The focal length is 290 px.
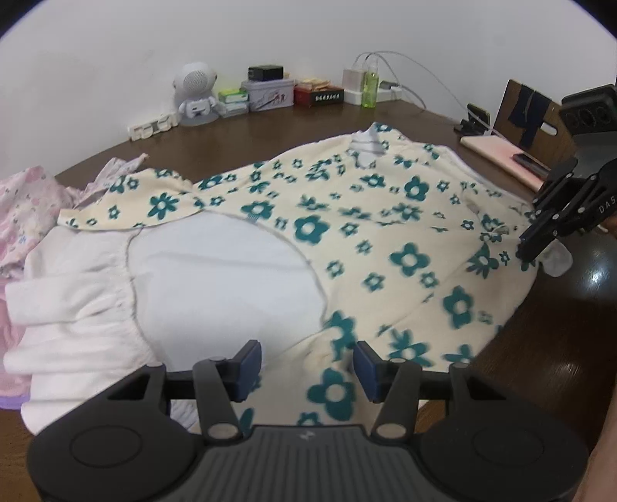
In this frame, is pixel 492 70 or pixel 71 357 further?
pixel 492 70

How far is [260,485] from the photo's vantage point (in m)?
0.043

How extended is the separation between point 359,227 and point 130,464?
220 mm

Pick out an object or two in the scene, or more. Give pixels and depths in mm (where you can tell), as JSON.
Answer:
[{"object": "brown worktop", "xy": [293, 116], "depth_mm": 485}, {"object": "pink notebook", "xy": [497, 152], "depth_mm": 419}, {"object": "green bottle", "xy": [371, 87], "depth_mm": 537}, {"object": "tin box", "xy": [267, 95], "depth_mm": 502}, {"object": "cream dress", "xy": [385, 239], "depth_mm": 222}, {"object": "pink floral garment", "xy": [27, 200]}]

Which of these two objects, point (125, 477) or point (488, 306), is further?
point (488, 306)

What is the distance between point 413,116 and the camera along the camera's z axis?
21.09 inches

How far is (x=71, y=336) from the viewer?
0.143m

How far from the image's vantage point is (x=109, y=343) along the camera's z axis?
0.485ft

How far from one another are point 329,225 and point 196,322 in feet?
0.424

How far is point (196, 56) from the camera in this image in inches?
16.91

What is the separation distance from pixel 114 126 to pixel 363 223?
55.6cm

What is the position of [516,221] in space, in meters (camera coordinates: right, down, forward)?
(0.238, -0.062, 0.269)

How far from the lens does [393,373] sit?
0.096 metres

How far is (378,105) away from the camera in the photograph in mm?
578

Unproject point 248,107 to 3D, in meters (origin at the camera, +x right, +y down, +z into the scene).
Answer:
(-0.130, -0.343, 0.509)

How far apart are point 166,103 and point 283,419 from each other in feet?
2.015

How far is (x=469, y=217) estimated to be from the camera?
0.859 ft

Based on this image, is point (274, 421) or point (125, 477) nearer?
point (125, 477)
